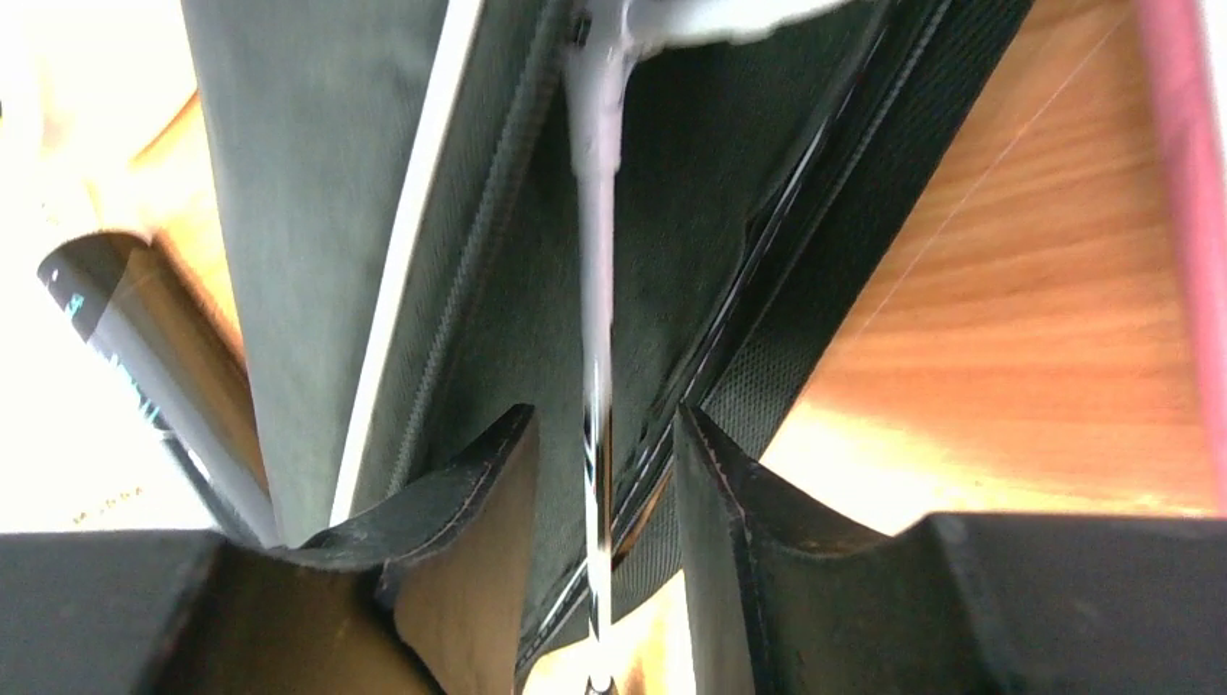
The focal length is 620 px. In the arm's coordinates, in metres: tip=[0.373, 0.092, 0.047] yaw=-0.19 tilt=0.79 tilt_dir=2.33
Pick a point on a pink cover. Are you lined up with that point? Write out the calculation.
Pink cover: at (1207, 261)
Going straight down, the gripper lands at: (601, 406)
Error right in the image ≈ 0.098 m
Error up in the image ≈ 0.052 m
Image right, in the arm's axes = (cos(yaw), sin(yaw)) = (cos(-0.19), sin(-0.19)) = (0.982, -0.189)
Image up, in the arm's axes = (-sin(yaw), cos(yaw)) = (0.189, 0.982)
Move = error right × image right + error up × image up = 0.098 × (0.982, -0.189) + 0.052 × (0.189, 0.982) = (0.106, 0.033) m
New position = tip + move = (0.373, 0.092) + (0.106, 0.033) = (0.479, 0.125) m
Length of the move = √(0.106² + 0.033²) = 0.111 m
Lined up (within 0.02 m)? 0.111 ≥ 0.02, so no
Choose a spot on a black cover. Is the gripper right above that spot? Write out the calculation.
Black cover: at (790, 129)
Going straight down, the gripper lands at: (601, 406)
Error right in the image ≈ 0.031 m
Error up in the image ≈ 0.065 m
Image right, in the arm's axes = (cos(yaw), sin(yaw)) = (cos(-0.19), sin(-0.19)) = (0.982, -0.189)
Image up, in the arm's axes = (-sin(yaw), cos(yaw)) = (0.189, 0.982)
Move = error right × image right + error up × image up = 0.031 × (0.982, -0.189) + 0.065 × (0.189, 0.982) = (0.043, 0.058) m
New position = tip + move = (0.373, 0.092) + (0.043, 0.058) = (0.416, 0.150) m
Length of the move = √(0.043² + 0.058²) = 0.072 m
Lined up (within 0.02 m)? 0.072 ≥ 0.02, so no
